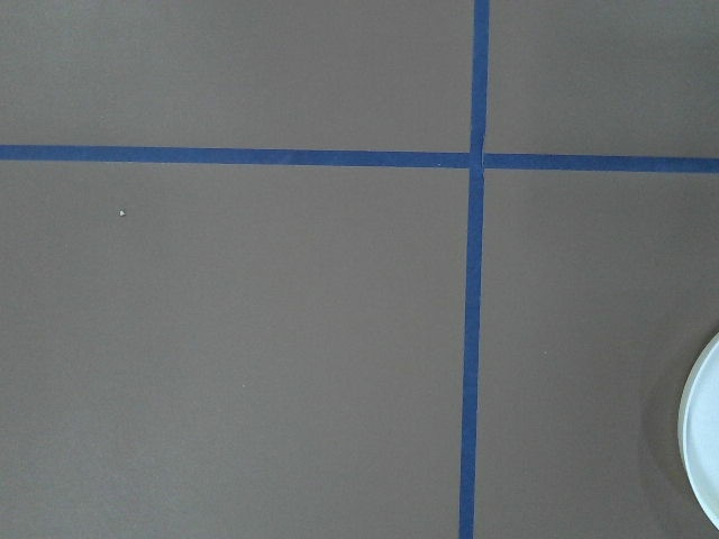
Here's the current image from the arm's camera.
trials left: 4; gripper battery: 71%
Prompt: Range to the plate located at (708, 448)?
Response: 34.4 cm.

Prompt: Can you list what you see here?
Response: I see a grey surface with crossing blue lines, a tiny pale speck, and part of a round white dish or plate.

Prompt: What's the range from the camera to the spot at (208, 309)?
Response: 34.7 cm.

Prompt: The spot at (511, 323) — depth?
Response: 34.5 cm.

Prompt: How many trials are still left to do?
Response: There are 4 trials left.

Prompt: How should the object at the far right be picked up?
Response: Move the camera right to see all of it first, then grip it gently by its rim and keep it level.

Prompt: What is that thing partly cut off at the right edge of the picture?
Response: A round white plate or dish

Prompt: Any idea how far the plate located at (708, 448) is from the spot at (369, 325)?
Response: 23.9 cm.

